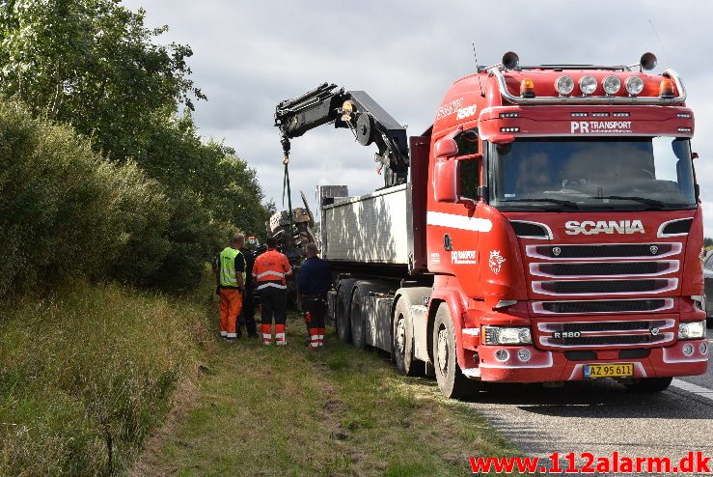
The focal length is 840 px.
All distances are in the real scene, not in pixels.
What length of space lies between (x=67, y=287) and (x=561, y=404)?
7.74m

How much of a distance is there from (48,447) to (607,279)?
534cm

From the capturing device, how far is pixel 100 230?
1318 cm

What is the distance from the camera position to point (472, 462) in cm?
631

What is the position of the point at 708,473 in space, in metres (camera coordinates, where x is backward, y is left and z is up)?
(-5.98, -2.51, -1.67)

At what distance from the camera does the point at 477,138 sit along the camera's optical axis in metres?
8.77

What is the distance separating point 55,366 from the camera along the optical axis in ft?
25.5

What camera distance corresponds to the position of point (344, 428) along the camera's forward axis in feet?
25.7

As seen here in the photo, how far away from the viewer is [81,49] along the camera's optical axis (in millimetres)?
17938

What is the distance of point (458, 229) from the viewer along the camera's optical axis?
912 centimetres

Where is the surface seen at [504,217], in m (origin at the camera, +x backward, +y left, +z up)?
(-8.17, -1.43, 0.20)

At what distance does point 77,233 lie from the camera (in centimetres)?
1258

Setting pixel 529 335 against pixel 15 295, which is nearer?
pixel 529 335

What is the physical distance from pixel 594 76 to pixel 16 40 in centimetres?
1254

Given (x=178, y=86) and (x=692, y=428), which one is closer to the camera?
(x=692, y=428)

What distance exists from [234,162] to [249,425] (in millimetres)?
66240

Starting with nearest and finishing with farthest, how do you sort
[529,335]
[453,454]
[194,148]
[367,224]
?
[453,454] → [529,335] → [367,224] → [194,148]

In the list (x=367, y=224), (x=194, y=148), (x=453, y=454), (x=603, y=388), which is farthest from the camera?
(x=194, y=148)

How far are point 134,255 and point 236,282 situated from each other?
3908 millimetres

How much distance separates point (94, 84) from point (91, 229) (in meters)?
9.16

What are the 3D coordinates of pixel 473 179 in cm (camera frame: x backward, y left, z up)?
(-871, -121, 61)

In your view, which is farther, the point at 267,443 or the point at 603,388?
the point at 603,388

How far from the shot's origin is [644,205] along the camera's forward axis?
8250 mm
